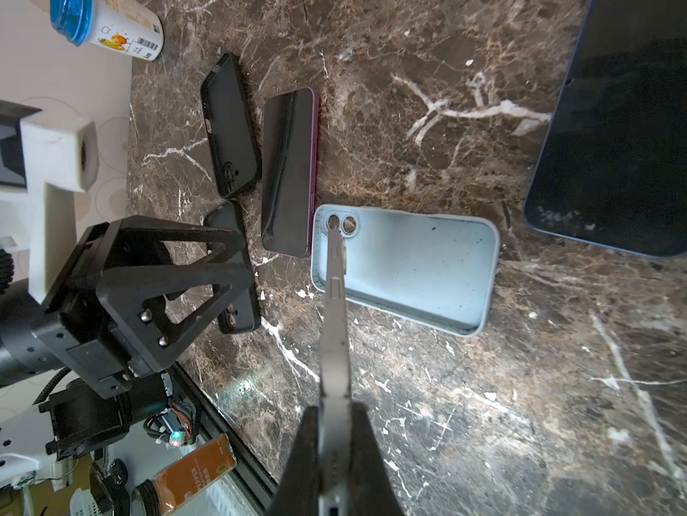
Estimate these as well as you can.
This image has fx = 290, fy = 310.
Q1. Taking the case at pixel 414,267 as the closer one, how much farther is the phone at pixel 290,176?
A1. Roughly 6.1 centimeters

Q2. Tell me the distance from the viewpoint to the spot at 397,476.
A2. Roughly 24.0 centimeters

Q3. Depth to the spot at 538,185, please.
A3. Roughly 16.7 centimeters

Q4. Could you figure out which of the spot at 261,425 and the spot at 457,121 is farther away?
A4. The spot at 261,425

